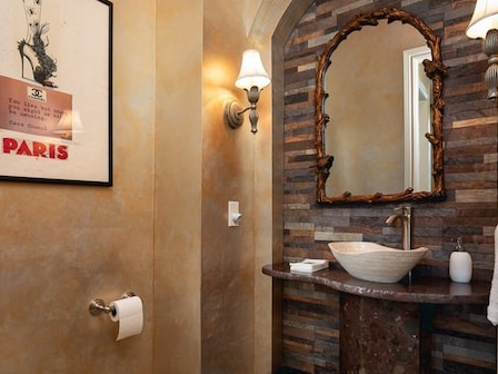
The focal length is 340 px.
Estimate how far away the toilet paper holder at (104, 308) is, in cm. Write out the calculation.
Edges: (88, 306), (136, 295)
Actual span: about 23.2 cm
Span in the image = sqrt((136 - 88)^2 + (306 - 295)^2) = 49 px
Distance from the camera = focal length * actual span / span in the image = 340 * 23.2 / 49 = 161.0 cm
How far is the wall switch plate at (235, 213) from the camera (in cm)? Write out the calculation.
Edges: (234, 201), (234, 226)
Actual span: about 13.9 cm
Span in the image = 226 - 201 = 25 px
Distance from the camera = focal length * actual span / span in the image = 340 * 13.9 / 25 = 189.0 cm
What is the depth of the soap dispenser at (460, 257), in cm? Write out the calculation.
Edges: (460, 236), (460, 283)
Actual span: about 19.9 cm
Span in the image = 283 - 236 = 47 px
Distance from the camera = focal length * actual span / span in the image = 340 * 19.9 / 47 = 144.0 cm
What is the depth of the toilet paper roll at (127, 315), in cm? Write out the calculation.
Edges: (127, 297), (127, 338)
Actual span: about 19.2 cm
Span in the image = 338 - 297 = 41 px
Distance from the camera = focal length * actual span / span in the image = 340 * 19.2 / 41 = 159.2 cm
